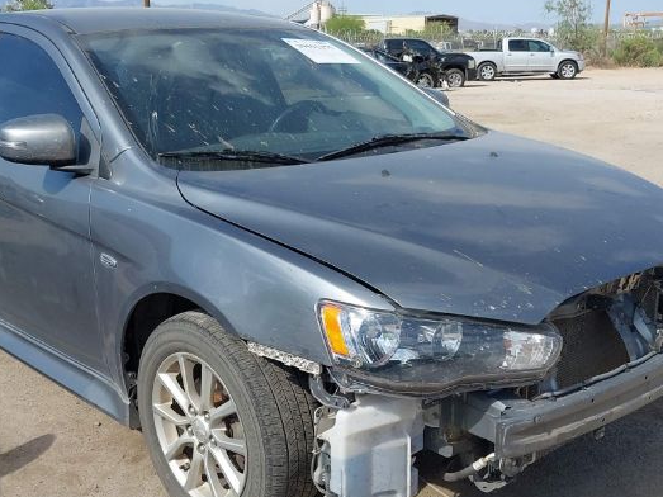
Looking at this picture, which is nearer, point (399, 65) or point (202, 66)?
point (202, 66)

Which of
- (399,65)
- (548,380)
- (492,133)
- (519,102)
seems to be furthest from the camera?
(399,65)

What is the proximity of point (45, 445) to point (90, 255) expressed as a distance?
1.03 metres

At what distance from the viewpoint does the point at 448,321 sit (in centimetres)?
251

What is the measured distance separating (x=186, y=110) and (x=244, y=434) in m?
1.32

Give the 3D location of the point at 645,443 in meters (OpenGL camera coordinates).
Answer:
(1.33, -0.83, -3.78)

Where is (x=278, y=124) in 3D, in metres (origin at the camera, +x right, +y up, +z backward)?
(-0.21, 0.49, -3.58)

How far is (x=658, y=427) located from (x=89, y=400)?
8.02 feet

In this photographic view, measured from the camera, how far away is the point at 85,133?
3342 millimetres

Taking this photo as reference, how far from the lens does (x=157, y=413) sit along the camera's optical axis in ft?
10.4

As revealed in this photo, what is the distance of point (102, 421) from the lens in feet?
13.1

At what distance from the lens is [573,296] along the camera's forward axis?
267 cm

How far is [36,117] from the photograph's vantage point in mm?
3219

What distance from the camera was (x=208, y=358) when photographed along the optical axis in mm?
2812

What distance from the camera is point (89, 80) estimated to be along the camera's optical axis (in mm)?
3392

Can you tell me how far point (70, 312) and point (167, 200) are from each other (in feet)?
2.54

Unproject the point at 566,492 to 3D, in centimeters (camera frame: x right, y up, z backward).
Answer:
(90, -93, -339)

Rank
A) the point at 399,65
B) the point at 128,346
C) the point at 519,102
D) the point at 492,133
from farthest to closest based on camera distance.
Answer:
the point at 399,65, the point at 519,102, the point at 492,133, the point at 128,346

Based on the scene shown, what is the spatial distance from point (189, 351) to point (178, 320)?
121mm

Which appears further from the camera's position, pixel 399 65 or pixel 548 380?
pixel 399 65

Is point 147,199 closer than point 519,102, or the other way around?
point 147,199

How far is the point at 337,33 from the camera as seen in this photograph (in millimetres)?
46538

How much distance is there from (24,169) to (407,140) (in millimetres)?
1586
